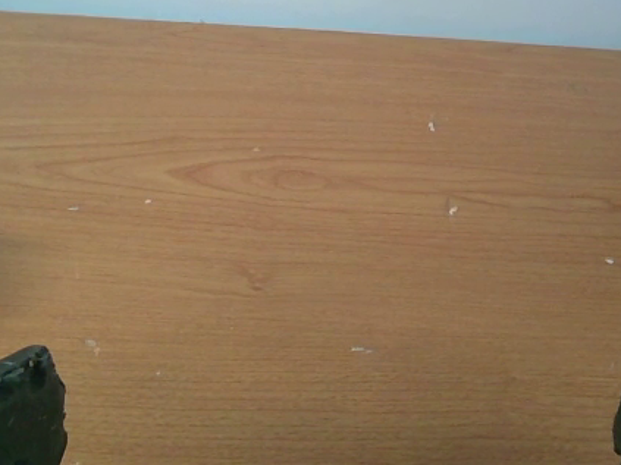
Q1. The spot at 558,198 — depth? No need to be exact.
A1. 12 inches

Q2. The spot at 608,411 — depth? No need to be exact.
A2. 8 inches

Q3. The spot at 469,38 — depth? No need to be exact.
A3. 18 inches

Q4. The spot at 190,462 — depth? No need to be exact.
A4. 8 inches

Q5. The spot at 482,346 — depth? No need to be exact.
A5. 9 inches

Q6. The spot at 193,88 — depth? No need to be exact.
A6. 14 inches

